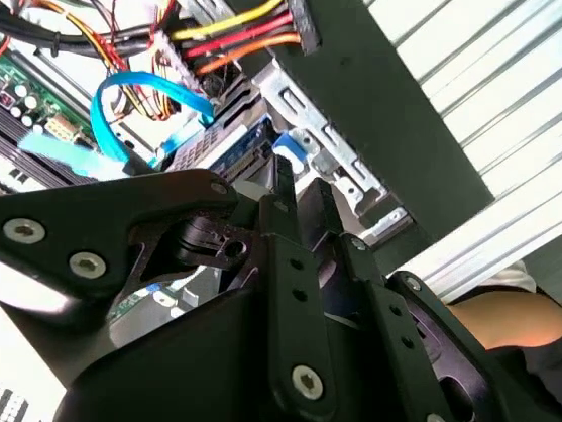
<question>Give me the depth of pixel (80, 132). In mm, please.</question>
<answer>approximately 310 millimetres</answer>
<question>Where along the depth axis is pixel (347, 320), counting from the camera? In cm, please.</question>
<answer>approximately 9.7 centimetres</answer>
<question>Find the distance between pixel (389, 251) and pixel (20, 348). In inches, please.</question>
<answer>approximately 6.7 inches</answer>
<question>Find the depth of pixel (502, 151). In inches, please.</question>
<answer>approximately 15.0 inches</answer>
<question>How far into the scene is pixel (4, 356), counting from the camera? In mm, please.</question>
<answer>approximately 67 millimetres</answer>
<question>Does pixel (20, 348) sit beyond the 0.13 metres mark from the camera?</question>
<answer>nope</answer>
